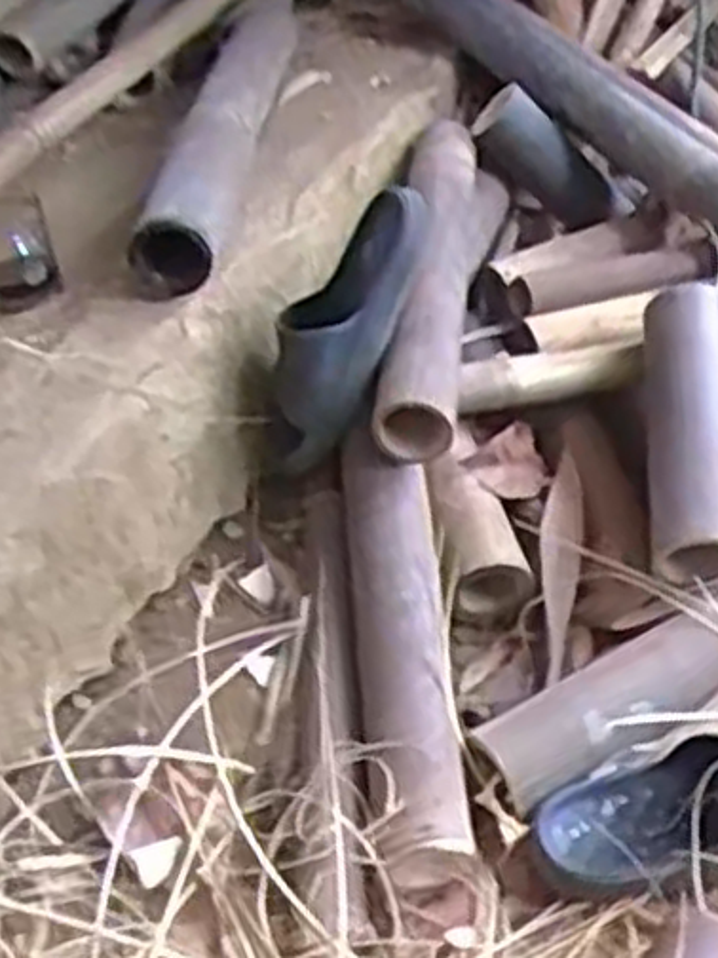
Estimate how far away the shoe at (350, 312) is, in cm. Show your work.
Opposite edges: (408, 187), (281, 471)
True size across the line of sight ≈ 28.0 cm
Size in pixels = √((408 − 281)² + (471 − 187)²) = 311 px
Focal length ≈ 1300 px
Depth = focal length × true size / size in pixels = 1300 × 28.0 / 311 = 117.0 cm
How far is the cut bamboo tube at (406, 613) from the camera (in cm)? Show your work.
Opposite edges: (369, 435), (419, 846)
True size across the line of sight ≈ 33.4 cm
Size in pixels = √((419 − 369)² + (846 − 435)²) = 414 px
Depth = focal length × true size / size in pixels = 1300 × 33.4 / 414 = 104.9 cm
